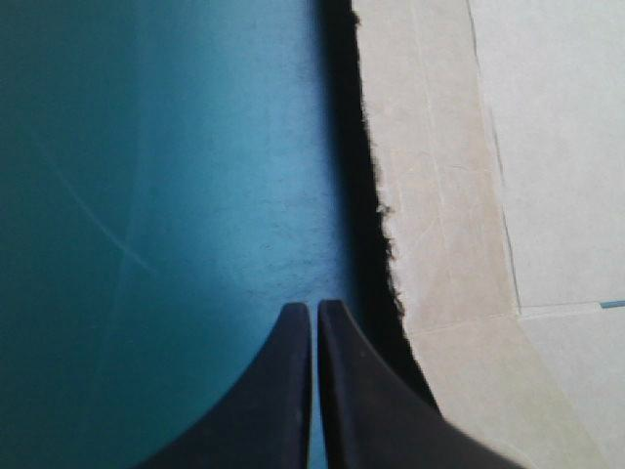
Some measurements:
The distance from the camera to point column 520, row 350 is 27.8cm.
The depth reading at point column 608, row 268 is 30.2cm.
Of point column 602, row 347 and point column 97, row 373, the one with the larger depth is point column 602, row 347.
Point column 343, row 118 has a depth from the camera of 27.5cm.
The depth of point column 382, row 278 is 26.7cm.
